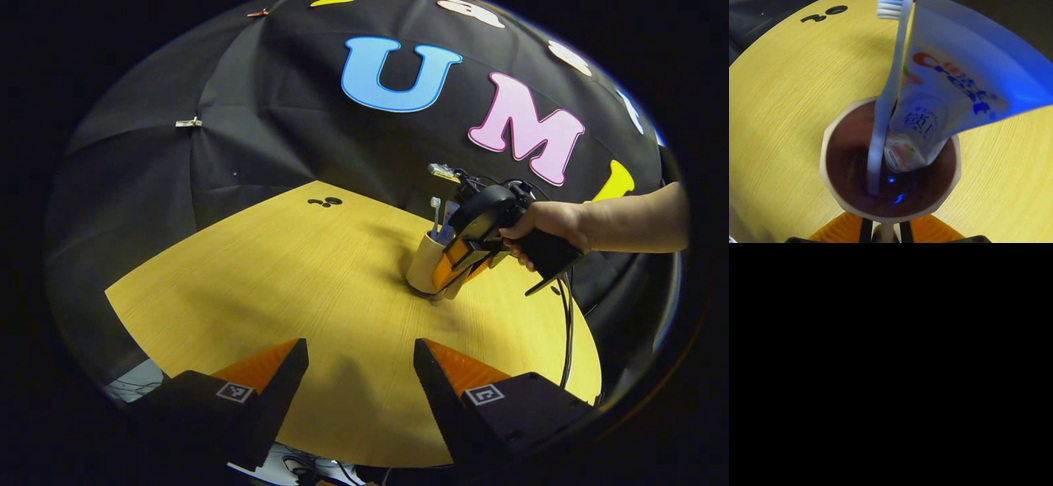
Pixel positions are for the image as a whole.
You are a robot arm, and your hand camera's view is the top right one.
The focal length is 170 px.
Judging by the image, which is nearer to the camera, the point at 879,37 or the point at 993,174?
the point at 993,174

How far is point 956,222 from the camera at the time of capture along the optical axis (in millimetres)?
166

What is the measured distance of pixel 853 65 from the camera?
0.760 feet

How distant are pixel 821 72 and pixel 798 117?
8.6 cm

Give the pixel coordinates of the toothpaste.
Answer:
(959,80)

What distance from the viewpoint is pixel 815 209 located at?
167 mm

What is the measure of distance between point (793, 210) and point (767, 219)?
68mm

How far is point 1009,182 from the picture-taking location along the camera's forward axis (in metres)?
0.18

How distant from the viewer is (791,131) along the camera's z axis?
0.20 meters

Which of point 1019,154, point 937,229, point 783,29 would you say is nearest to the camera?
point 937,229

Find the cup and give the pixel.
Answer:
[843, 136]

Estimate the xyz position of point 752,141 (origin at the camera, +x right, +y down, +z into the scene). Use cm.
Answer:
(-22.3, 3.3, 19.1)

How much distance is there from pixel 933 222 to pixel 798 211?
0.18 meters

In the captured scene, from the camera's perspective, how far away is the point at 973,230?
0.16m

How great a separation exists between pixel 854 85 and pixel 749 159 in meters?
0.22

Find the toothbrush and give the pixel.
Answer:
(883, 96)

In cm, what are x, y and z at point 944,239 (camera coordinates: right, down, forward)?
(3.3, 7.7, 6.7)

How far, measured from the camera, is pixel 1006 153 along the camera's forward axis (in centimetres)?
19.7

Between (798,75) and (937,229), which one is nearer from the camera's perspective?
(937,229)

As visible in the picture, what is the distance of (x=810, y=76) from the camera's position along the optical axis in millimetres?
225
